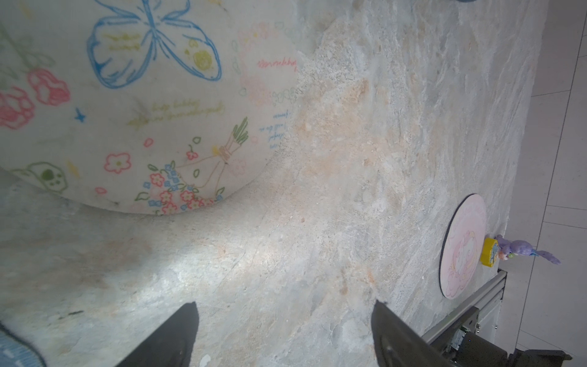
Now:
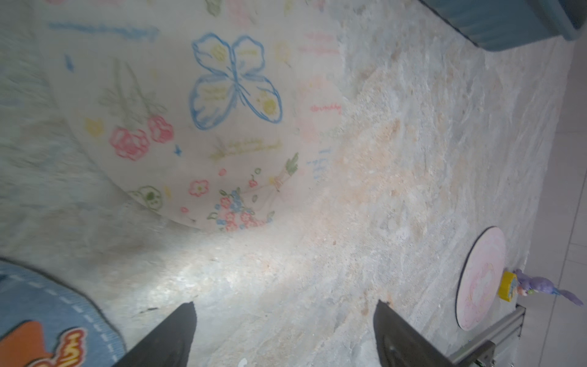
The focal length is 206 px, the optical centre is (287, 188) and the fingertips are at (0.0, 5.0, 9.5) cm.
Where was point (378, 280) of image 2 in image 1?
[356, 256]
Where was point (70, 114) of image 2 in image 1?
out of view
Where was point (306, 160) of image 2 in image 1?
[259, 126]
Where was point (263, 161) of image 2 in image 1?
[202, 128]
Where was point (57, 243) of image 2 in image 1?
out of view
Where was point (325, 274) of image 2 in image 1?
[295, 255]
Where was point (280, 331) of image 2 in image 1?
[248, 321]
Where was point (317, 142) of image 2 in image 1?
[271, 105]
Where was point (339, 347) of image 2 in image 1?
[318, 330]
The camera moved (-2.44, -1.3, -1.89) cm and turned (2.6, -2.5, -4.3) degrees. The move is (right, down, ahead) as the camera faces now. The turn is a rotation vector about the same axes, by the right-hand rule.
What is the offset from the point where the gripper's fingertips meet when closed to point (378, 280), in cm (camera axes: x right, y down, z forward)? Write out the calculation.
Same point in image 1: (356, 256)
Lens distortion: small
Without the rotation = (356, 256) rotated by (-2.6, 2.5, 4.3) degrees = (362, 273)
Shift in x = 362 - 378 = -16 px
Pixels from centre = 362 - 287 = 75 px
Depth = (focal length * move right - pixels from centre * move ahead) / shift = (206 * (-2.44) - 75 * (-1.89)) / (-16) = (-502.64 - (-141.75)) / (-16) = -360.89 / (-16) = 22.6 cm
Right of the camera ≈ 10.0 cm
Down from the camera ≈ 9.4 cm
Offset = (right, down, depth) - fingertips = (10.0, 9.4, 22.6) - (0.0, 5.0, 9.5) = (10.0, 4.4, 13.1) cm
Would the fingertips close on that exact spot? no
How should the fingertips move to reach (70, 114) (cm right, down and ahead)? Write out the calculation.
Same point in image 1: out of view, so can't triangulate
Depth ≈ 9.4 cm
Right of the camera ≈ -10.0 cm
Down from the camera ≈ -3.2 cm
Offset = (right, down, depth) - fingertips = (-10.0, -3.2, 9.4) - (0.0, 5.0, 9.5) = (-10.0, -8.2, -0.1) cm
Would the fingertips close on that exact spot? no
